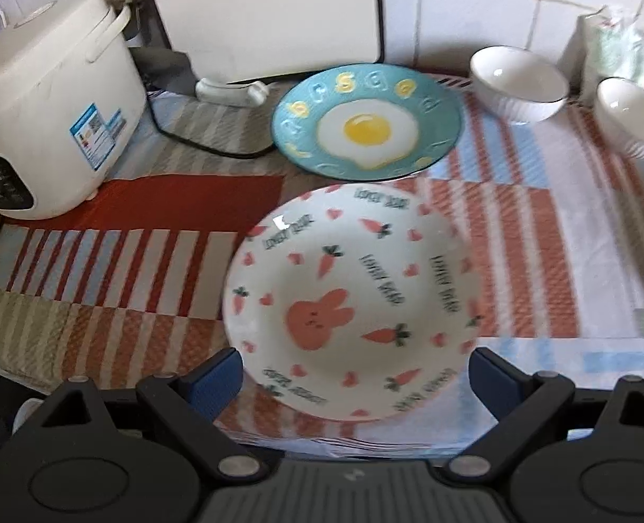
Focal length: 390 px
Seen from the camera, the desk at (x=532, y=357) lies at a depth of 27.5 centimeters.
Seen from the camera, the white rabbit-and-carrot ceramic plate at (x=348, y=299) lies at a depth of 31.3 centimeters.
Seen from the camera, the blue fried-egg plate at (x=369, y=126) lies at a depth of 41.0 centimeters.
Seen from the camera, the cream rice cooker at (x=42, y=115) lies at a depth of 29.4 centimeters.
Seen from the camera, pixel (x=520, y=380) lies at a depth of 9.7 centimeters.
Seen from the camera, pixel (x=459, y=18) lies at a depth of 39.9 centimeters.
